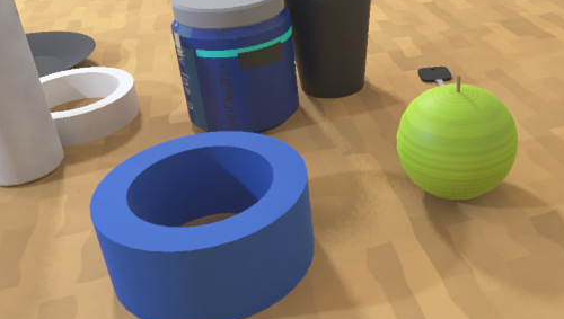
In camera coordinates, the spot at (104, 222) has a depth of 12.2 in.
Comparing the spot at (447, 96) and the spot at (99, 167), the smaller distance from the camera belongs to the spot at (447, 96).
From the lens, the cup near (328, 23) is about 18.5 in away.
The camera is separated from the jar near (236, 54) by 17.0 in.
